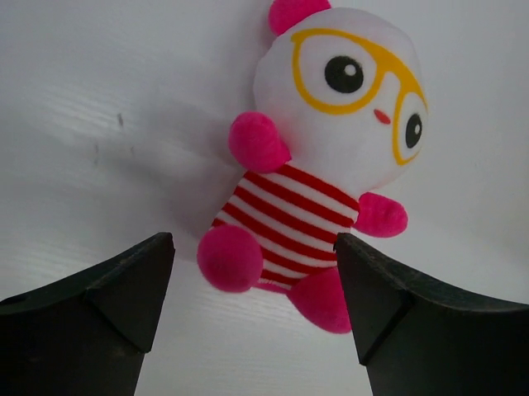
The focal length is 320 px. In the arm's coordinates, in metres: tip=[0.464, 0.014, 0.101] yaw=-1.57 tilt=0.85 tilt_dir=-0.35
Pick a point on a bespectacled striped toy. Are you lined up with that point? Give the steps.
Bespectacled striped toy: at (318, 158)
Where the gripper would land if it went straight down: (236, 226)
Offset right in the image ≈ 0.043 m
Offset up in the image ≈ 0.037 m
Image right, in the arm's axes = (cos(yaw), sin(yaw)) = (cos(-1.57), sin(-1.57)) = (0.001, -1.000)
Image up, in the arm's axes = (-sin(yaw), cos(yaw)) = (1.000, 0.001)
Move = offset right × image right + offset up × image up = 0.043 × (0.001, -1.000) + 0.037 × (1.000, 0.001) = (0.037, -0.043) m
Target = tip + move = (0.464, 0.014) + (0.037, -0.043) = (0.501, -0.029) m
Distance to move = √(0.037² + (-0.043)²) = 0.057 m
Lined up (within 0.02 m)? 0.057 ≥ 0.02, so no
